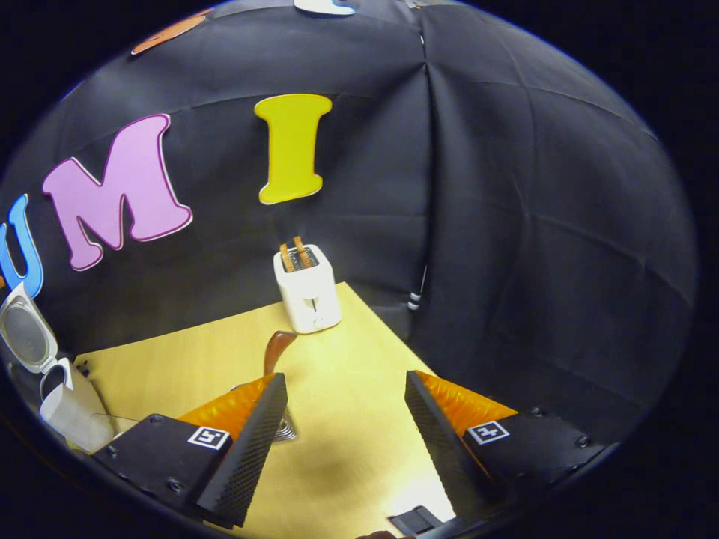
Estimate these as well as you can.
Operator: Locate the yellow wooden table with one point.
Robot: x=349, y=450
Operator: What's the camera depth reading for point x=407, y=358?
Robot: 46.1 cm
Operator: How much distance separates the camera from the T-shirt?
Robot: Not in the image
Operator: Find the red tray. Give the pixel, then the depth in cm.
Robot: Not visible
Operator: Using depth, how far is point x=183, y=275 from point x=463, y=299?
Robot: 76.0 cm
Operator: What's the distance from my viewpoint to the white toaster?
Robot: 51.0 cm
